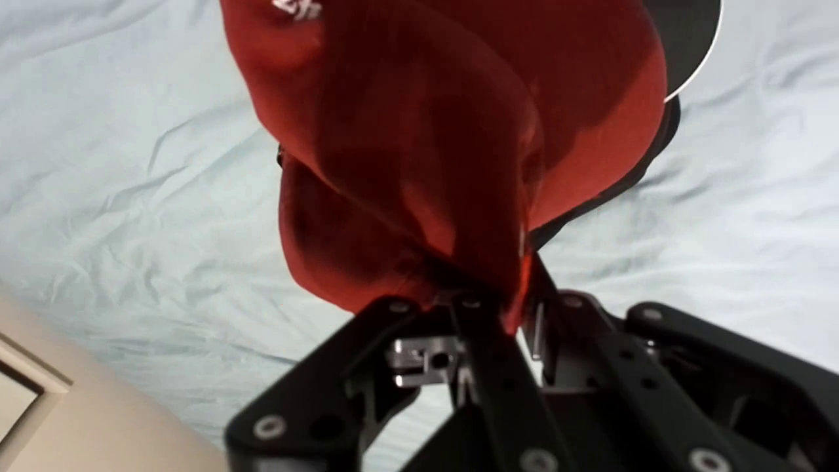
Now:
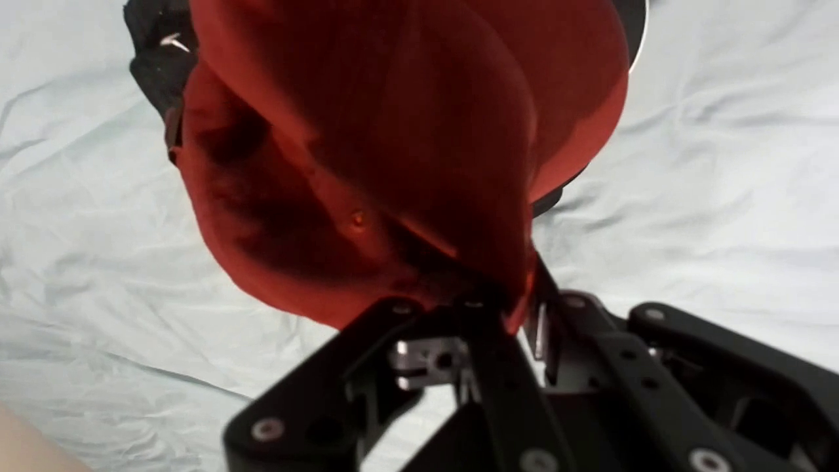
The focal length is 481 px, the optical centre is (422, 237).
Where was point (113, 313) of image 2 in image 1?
[241, 310]
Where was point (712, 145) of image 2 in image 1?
[798, 108]
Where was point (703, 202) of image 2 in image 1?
[793, 164]
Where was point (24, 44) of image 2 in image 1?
[171, 91]
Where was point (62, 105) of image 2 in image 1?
[200, 137]
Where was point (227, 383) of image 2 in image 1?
hidden
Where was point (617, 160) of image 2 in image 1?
[700, 132]
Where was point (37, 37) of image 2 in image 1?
[182, 84]
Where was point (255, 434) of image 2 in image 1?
on the gripper
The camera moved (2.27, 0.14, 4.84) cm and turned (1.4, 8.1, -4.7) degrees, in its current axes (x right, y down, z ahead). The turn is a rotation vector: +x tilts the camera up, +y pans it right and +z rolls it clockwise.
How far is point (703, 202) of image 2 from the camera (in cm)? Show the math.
In image 1: (793, 164)
Lens distortion: small
Without the rotation = (793, 164) rotated by (-1.4, -8.1, 4.7) degrees = (698, 207)
Disparity in x = 698 - 703 = -5 px, too small to triangulate
Depth ≈ 39.8 cm
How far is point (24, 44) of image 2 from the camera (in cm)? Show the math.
In image 1: (171, 91)
Lens distortion: small
Without the rotation = (171, 91) rotated by (-1.4, -8.1, 4.7) degrees = (94, 67)
Disparity in x = 94 - 24 = 70 px
Pixels from centre = 94 - 422 = -328 px
Depth = (focal length * move right - pixels from centre * move ahead) / disparity = (481 * 2.27 - (-328) * 4.84) / 70 = (1091.87 - (-1587.52)) / 70 = 2679.39 / 70 = 38.3 cm
